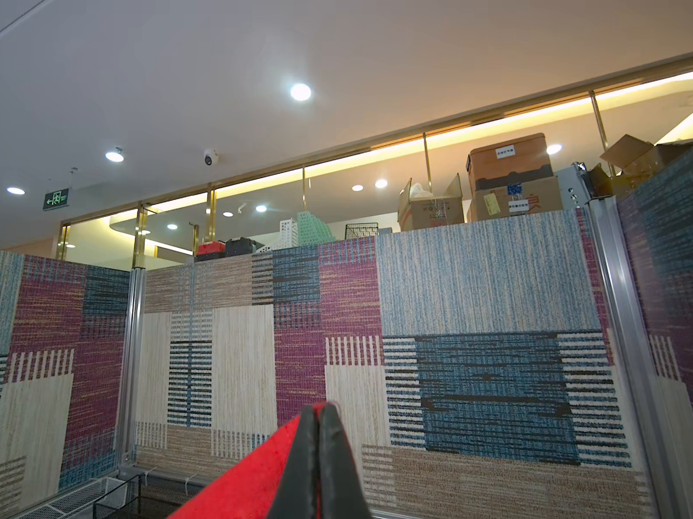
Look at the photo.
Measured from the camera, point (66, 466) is 27.2 inches away.
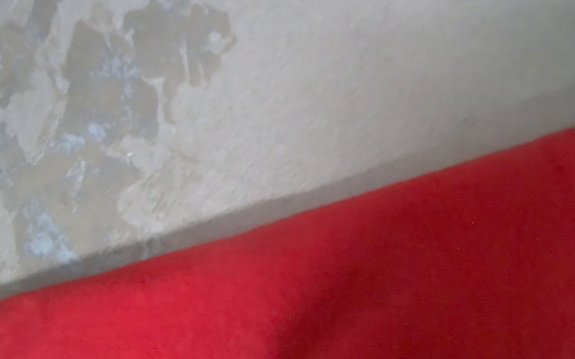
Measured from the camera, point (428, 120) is 3.8 inches away.
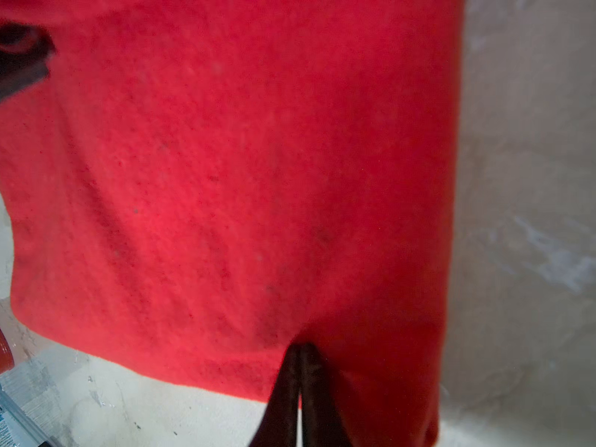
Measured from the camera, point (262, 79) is 2.6 inches away.
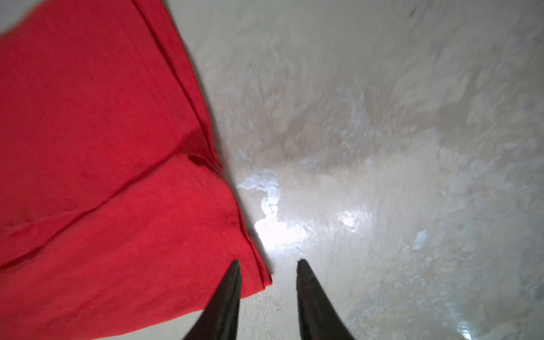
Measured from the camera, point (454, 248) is 5.5 inches away.
